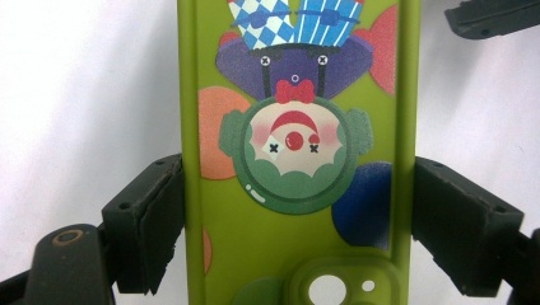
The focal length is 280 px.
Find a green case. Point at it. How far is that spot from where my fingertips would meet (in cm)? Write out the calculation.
Where the fingertips would meet: pixel (293, 170), depth ≈ 11.4 cm
Green case: pixel (298, 67), depth ≈ 8.1 cm
Forward = object depth − fingertip depth = 8.1 − 11.4 = -3.3 cm
Right of the fingertips ≈ -0.1 cm
Down from the fingertips ≈ -3.2 cm
Distance = √(forward² + right² + down²) = √((-3.3)² + (-0.1)² + (-3.2)²) = 4.6 cm
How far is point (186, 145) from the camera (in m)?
0.08
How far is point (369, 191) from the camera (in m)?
0.08
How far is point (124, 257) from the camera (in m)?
0.06
